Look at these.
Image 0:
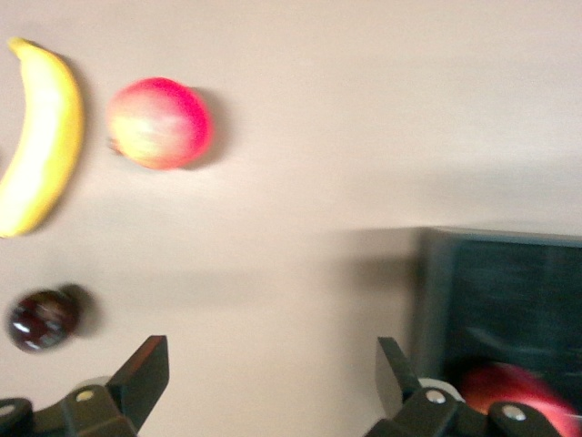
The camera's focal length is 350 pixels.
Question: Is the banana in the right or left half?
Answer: left

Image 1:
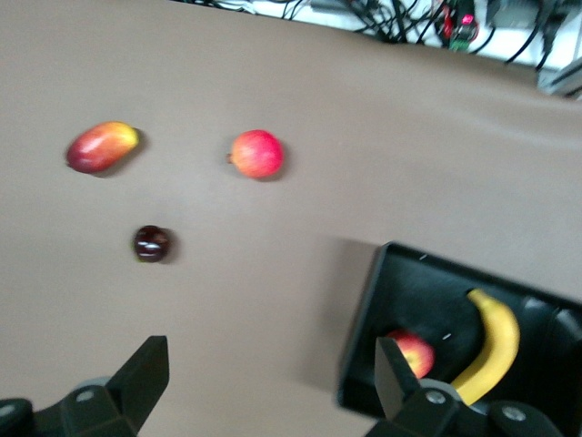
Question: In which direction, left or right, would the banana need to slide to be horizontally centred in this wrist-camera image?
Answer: left

